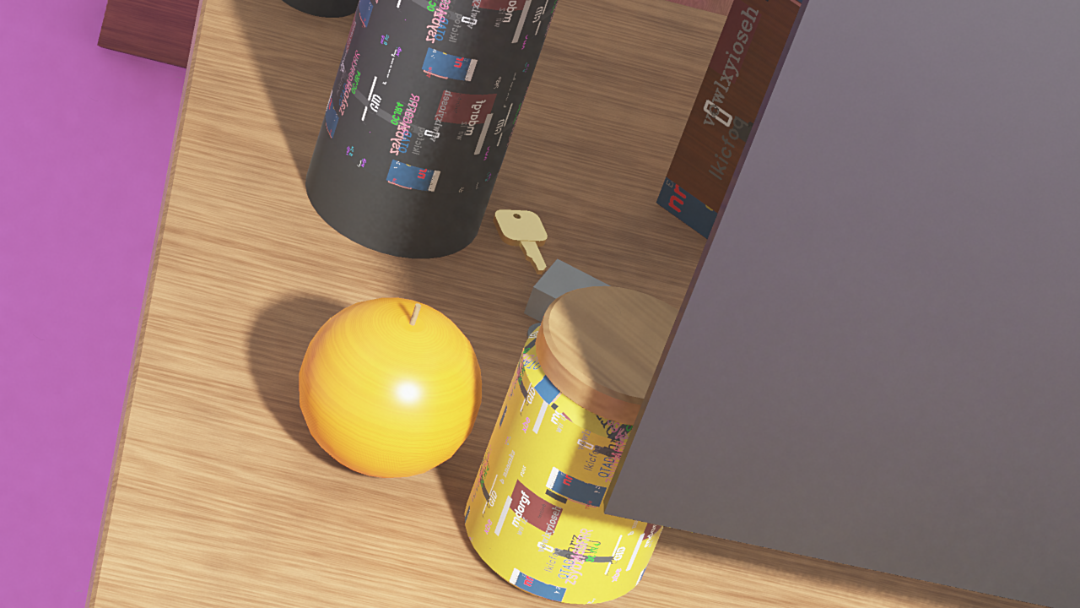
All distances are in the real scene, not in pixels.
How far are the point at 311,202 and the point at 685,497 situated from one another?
0.337m

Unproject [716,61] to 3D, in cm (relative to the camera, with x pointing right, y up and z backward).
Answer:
(8.6, 11.9, -162.0)

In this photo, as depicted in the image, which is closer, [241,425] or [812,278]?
[812,278]

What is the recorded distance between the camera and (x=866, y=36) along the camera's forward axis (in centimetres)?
119.3

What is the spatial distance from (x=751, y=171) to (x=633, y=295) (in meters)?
0.184

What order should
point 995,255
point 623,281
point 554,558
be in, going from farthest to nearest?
point 623,281 > point 554,558 > point 995,255

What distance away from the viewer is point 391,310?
4.669 ft

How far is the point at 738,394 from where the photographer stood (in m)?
1.294

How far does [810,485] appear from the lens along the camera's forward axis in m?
1.323

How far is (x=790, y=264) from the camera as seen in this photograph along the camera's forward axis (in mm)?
1256

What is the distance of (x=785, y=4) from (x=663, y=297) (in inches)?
6.07

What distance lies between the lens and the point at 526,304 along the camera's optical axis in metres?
1.577

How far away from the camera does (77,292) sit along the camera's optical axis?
2805 millimetres

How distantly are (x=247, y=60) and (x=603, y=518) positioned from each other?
0.398 m

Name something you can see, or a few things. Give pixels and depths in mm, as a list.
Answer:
- key [522,234]: 1614 mm

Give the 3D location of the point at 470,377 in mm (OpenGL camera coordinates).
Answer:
(-30, -31, -1422)

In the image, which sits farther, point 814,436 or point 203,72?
point 203,72

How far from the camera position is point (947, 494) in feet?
4.355
